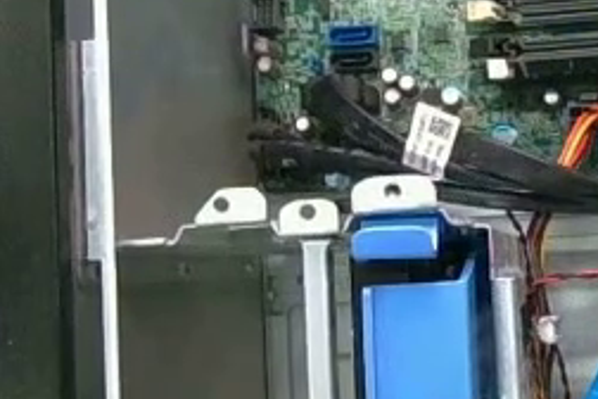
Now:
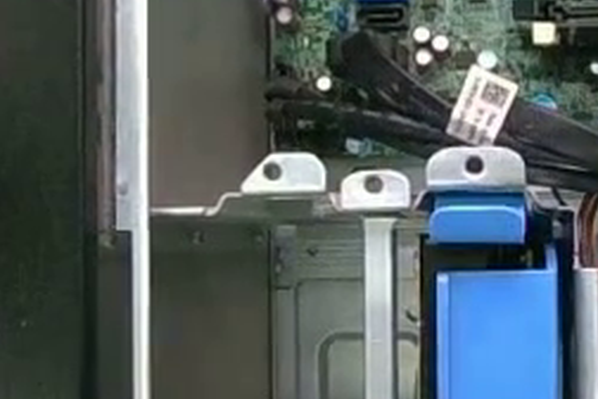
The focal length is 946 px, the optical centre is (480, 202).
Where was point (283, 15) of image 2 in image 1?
[263, 63]
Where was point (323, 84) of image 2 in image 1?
[302, 124]
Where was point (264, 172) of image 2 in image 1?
[214, 205]
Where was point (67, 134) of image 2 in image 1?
[42, 180]
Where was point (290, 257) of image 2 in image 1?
[282, 285]
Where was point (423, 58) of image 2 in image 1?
[392, 96]
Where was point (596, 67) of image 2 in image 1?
[550, 97]
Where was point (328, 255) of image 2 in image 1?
hidden
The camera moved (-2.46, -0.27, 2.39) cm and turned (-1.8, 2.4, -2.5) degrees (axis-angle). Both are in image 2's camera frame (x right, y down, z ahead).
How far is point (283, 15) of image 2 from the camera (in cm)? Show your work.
In image 1: (263, 63)
Lens distortion: small
Without the rotation = (263, 63) rotated by (1.8, -2.4, 2.5) degrees = (227, 20)
Shift in x = 227 - 283 = -56 px
Pixels from centre = 227 - 480 = -253 px
Depth = (focal length · move right - pixels from centre · move ahead) / shift = (946 · (-2.46) - (-253) · 2.39) / (-56) = (-2327.16 - (-604.67)) / (-56) = -1722.49 / (-56) = 30.8 cm
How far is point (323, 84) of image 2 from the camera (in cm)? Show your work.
In image 1: (302, 124)
Lens distortion: small
Without the rotation = (302, 124) rotated by (1.8, -2.4, 2.5) degrees = (264, 85)
Shift in x = 264 - 323 = -59 px
Pixels from centre = 264 - 480 = -216 px
Depth = (focal length · move right - pixels from centre · move ahead) / shift = (946 · (-2.46) - (-216) · 2.39) / (-59) = (-2327.16 - (-516.24)) / (-59) = -1810.92 / (-59) = 30.7 cm
